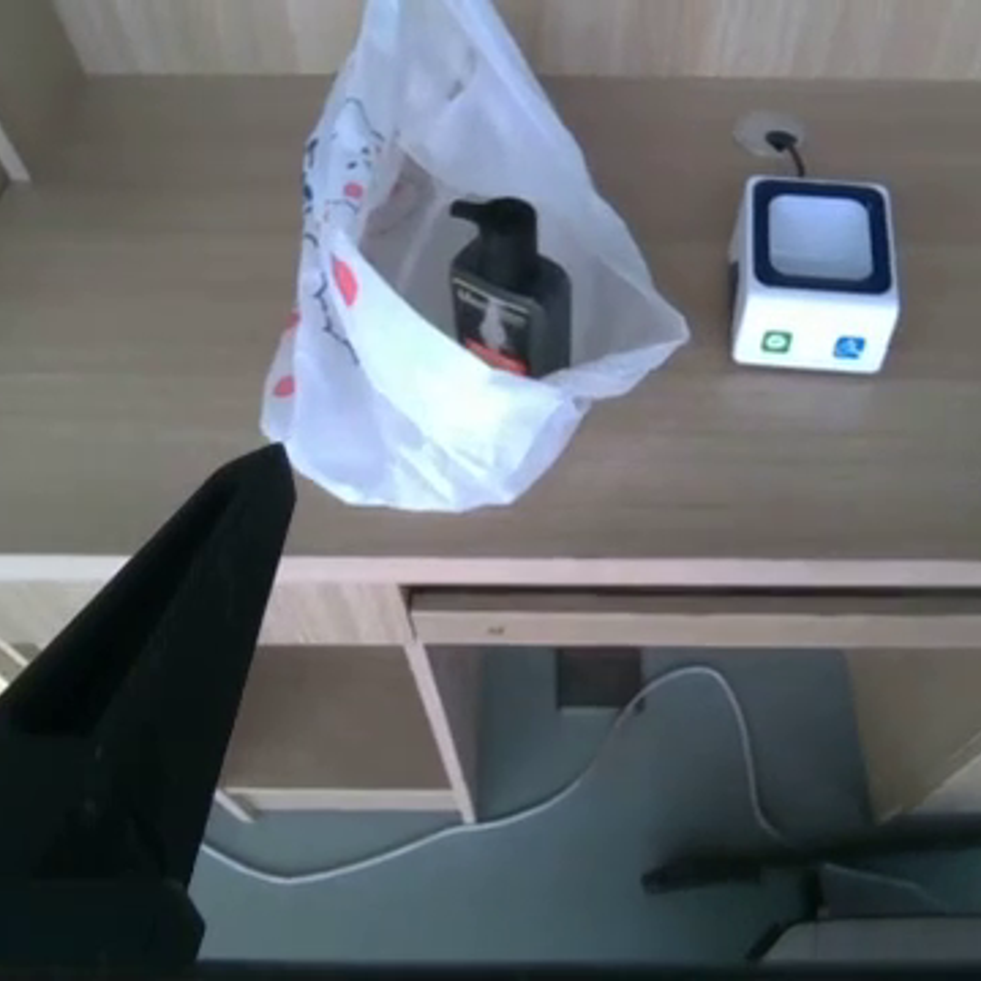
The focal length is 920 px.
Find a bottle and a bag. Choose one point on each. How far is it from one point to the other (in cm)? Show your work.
Bottle: pixel (508, 282), depth ~ 48.8 cm
Bag: pixel (423, 431), depth ~ 47.3 cm
Difference across the image ~ 9.2 cm
Depth difference = 48.8 - 47.3 = 1.5 cm
Straight-line distance = sqrt(difference across the image**2 + depth difference**2) = sqrt(9.2**2 + 1.5**2) = 9.3 cm
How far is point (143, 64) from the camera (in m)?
0.773
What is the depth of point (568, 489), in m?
0.538
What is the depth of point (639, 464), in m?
0.550
